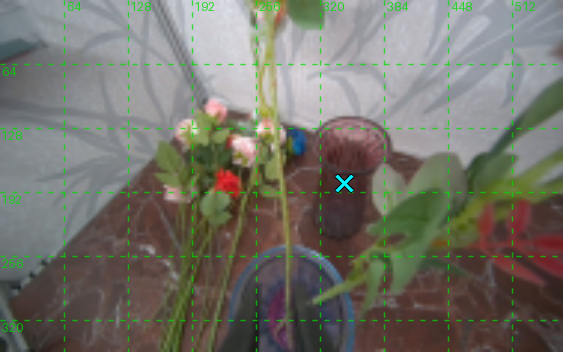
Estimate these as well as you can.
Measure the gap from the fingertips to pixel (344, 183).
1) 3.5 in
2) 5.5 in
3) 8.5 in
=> 3
